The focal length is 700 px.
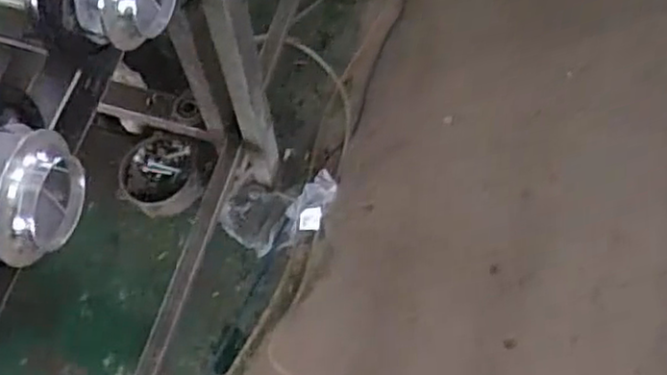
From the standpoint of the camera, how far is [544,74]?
158.6cm

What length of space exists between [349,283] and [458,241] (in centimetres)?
22.9

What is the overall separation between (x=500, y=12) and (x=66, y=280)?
1.11m

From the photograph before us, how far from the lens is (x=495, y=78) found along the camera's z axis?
1605 mm

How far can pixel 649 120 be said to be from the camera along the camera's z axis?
155.7cm

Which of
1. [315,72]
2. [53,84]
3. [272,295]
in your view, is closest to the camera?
[53,84]

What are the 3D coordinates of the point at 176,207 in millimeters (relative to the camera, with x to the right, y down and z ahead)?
(-311, 39, 1382)

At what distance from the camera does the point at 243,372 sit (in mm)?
1289

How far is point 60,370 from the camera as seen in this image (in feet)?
4.31

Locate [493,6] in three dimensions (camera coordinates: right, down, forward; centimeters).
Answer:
(37.0, -41.8, 161.3)

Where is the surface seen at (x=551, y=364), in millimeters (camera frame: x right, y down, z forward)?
(404, 329, 1296)

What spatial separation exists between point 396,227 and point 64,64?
84.5cm

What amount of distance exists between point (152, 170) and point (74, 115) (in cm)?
72.6

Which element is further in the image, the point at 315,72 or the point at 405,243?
the point at 315,72

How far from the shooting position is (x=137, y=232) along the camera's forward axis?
4.700 feet

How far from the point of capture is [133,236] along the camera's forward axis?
56.46 inches

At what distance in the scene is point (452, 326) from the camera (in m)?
1.33

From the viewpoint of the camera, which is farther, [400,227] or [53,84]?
[400,227]

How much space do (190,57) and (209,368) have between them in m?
0.58

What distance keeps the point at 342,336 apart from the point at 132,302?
0.42 metres

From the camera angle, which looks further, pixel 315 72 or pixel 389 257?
pixel 315 72

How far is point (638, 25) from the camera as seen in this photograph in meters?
1.56

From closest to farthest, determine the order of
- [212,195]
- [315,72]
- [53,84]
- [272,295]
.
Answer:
[53,84] → [212,195] → [272,295] → [315,72]
